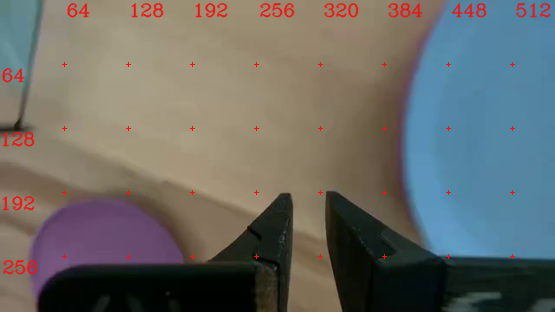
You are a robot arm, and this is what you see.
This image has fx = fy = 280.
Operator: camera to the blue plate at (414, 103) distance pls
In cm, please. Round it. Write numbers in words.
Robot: Fourteen centimetres
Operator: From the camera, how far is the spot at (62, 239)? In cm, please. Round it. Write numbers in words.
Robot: Thirty-four centimetres
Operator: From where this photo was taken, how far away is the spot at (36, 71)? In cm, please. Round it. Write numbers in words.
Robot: Seventeen centimetres
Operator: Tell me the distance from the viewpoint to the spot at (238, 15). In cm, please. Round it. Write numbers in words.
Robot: Fifteen centimetres
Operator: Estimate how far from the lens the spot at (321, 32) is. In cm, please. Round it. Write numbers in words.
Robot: Fifteen centimetres
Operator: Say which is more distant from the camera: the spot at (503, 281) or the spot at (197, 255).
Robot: The spot at (197, 255)
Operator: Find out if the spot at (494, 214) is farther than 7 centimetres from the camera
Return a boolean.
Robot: True
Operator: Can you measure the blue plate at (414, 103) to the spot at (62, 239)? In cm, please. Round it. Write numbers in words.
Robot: Forty-one centimetres
